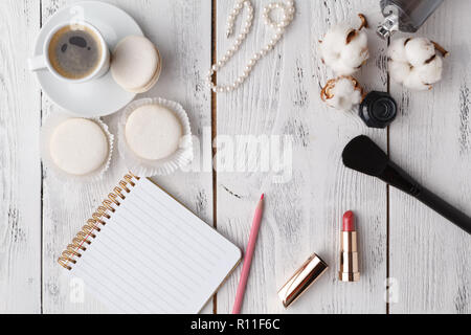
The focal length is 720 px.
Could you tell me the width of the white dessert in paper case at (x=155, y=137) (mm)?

74

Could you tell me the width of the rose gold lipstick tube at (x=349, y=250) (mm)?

17

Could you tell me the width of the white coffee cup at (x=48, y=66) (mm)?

57

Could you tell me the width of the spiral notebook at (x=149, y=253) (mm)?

127

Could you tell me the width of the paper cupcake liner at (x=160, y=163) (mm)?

74

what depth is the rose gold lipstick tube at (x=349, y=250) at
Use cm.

72.2

